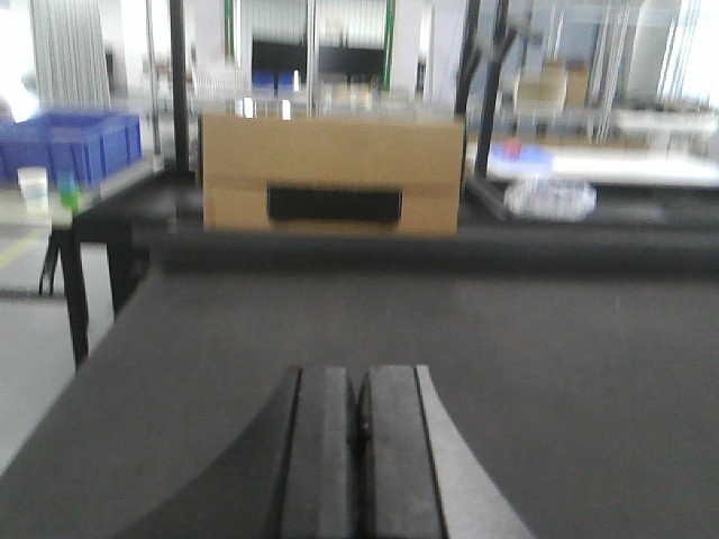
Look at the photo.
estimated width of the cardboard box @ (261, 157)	0.2 m.
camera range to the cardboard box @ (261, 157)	0.9 m.
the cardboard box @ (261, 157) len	0.4 m.
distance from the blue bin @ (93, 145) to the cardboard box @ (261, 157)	0.7 m.
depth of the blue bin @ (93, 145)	1.5 m.
